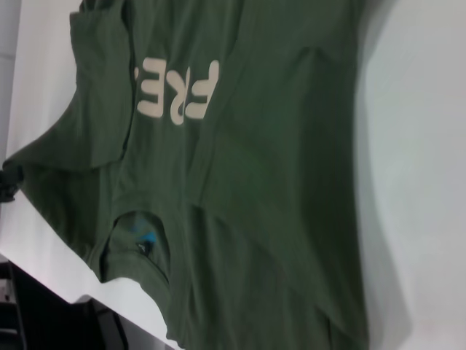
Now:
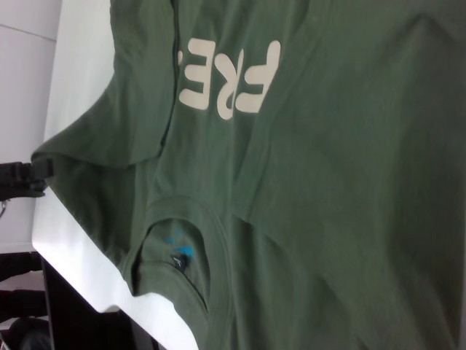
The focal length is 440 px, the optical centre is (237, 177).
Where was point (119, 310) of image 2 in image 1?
[91, 299]
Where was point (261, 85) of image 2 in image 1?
[205, 96]
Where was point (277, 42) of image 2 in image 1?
[217, 61]
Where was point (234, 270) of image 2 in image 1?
[190, 246]
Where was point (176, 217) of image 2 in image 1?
[139, 209]
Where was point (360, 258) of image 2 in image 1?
[281, 224]
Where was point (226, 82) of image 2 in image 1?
[176, 93]
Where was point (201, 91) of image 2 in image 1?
[156, 102]
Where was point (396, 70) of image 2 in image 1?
[300, 84]
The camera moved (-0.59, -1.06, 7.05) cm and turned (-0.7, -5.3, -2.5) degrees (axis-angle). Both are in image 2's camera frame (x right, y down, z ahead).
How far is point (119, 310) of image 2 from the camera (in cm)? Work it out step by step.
In image 1: (91, 299)
Lens distortion: small
With the camera's turn undone = (91, 299) rotated by (0.7, 5.3, 2.5) degrees = (130, 285)
Shift in y = 285 - 310 = -25 px
Pixels from centre = 285 - 177 = 108 px
Depth = (focal length * move down - pixels from centre * move ahead) / shift = (440 * (-1.06) - 108 * 7.05) / (-25) = (-466.4 - 761.4) / (-25) = -1227.8 / (-25) = 49.1 cm
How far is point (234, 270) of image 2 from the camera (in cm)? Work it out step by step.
In image 1: (190, 246)
Lens distortion: small
With the camera's turn undone = (190, 246) rotated by (0.7, 5.3, 2.5) degrees = (228, 239)
Shift in y = 239 - 270 = -31 px
Pixels from centre = 239 - 177 = 62 px
Depth = (focal length * move down - pixels from centre * move ahead) / shift = (440 * (-1.06) - 62 * 7.05) / (-31) = (-466.4 - 437.1) / (-31) = -903.5 / (-31) = 29.1 cm
